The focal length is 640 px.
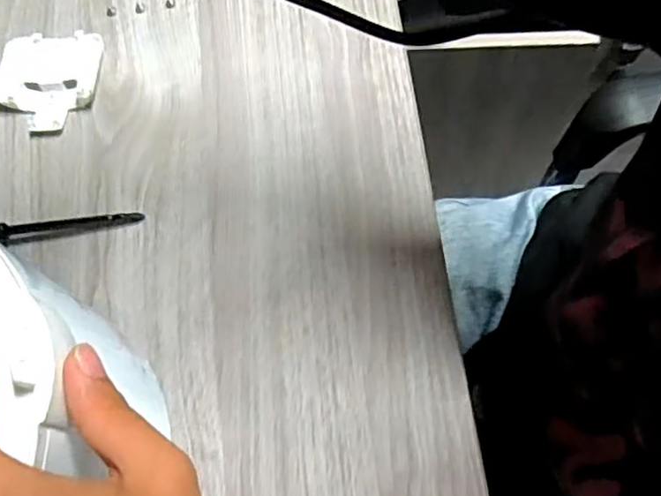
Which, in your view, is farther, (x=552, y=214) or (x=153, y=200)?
(x=552, y=214)

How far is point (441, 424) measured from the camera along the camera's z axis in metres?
0.369

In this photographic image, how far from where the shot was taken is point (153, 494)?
0.204 metres

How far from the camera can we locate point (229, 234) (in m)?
0.426

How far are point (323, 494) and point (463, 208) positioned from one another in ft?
1.057

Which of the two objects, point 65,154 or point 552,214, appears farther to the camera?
point 552,214

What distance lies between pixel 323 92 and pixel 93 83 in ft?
0.547

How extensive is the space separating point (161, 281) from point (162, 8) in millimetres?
224

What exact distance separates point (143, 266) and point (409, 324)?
0.177 meters

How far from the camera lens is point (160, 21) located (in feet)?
1.646

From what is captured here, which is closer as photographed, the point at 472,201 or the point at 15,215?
the point at 15,215

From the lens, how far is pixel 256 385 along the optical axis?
0.384 metres

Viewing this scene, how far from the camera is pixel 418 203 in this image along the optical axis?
16.72 inches

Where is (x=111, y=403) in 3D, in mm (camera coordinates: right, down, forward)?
(-76, 54, 222)

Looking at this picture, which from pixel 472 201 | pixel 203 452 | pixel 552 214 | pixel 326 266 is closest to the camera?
pixel 203 452

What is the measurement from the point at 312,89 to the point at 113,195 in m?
0.157

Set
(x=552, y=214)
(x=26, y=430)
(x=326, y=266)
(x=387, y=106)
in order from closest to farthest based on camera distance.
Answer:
(x=26, y=430) < (x=326, y=266) < (x=387, y=106) < (x=552, y=214)

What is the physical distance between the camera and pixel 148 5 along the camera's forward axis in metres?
0.507

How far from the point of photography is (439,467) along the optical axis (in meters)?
0.357

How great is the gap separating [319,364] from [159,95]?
0.230 metres

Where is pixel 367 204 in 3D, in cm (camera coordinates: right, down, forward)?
(2.4, -2.9, 42.6)

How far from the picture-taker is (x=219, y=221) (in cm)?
43.0

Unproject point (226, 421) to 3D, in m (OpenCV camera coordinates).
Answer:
(-0.061, 0.102, 0.377)
